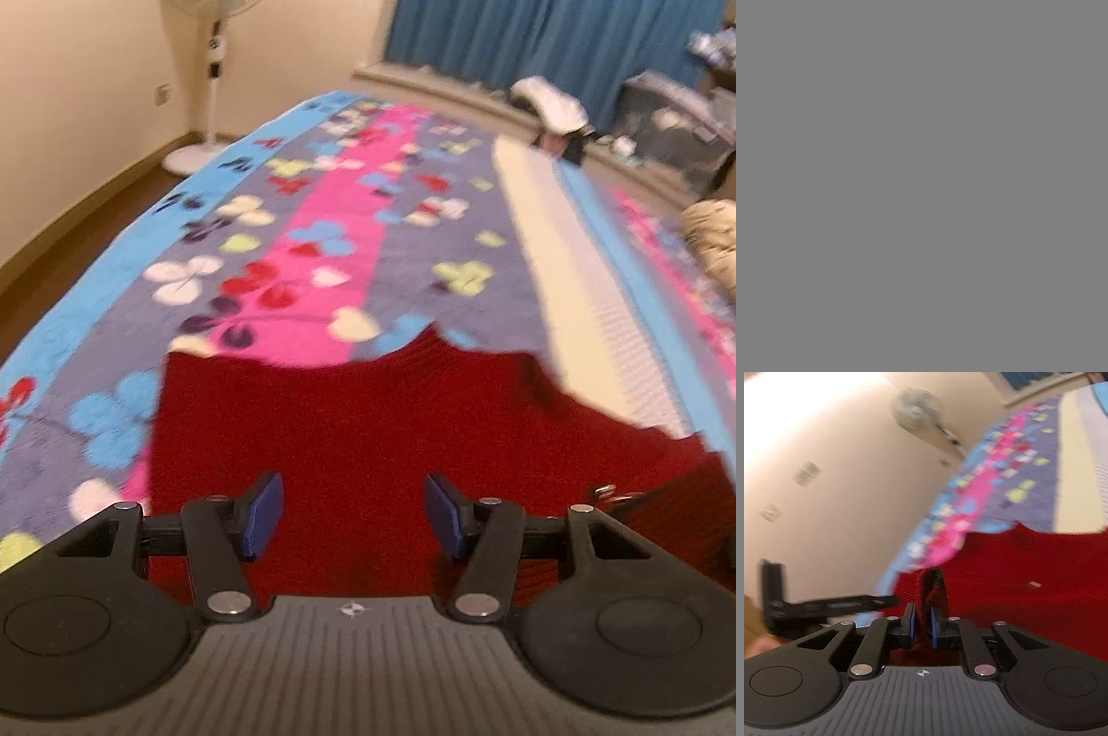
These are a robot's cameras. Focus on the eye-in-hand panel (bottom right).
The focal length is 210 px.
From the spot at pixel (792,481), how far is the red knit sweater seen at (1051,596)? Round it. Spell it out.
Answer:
Fifty-eight inches
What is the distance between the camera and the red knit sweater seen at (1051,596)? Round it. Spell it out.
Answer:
Seven inches
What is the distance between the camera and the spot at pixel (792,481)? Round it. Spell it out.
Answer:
Forty-four inches
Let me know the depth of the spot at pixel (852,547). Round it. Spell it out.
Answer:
Fifty-three inches
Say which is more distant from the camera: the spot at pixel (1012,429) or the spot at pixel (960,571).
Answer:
The spot at pixel (1012,429)
